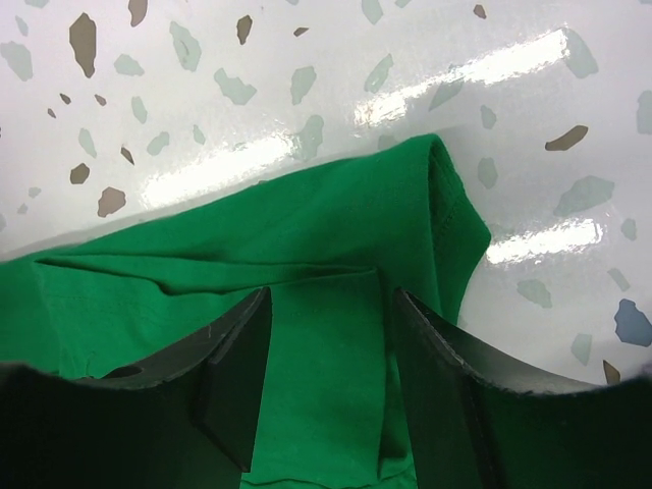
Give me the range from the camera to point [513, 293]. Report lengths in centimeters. 16.3 cm
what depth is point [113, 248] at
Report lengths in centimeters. 18.5 cm
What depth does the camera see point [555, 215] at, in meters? 0.150 m
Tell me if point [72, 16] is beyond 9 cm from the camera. yes
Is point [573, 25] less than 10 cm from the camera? no
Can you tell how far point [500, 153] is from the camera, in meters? 0.148 m
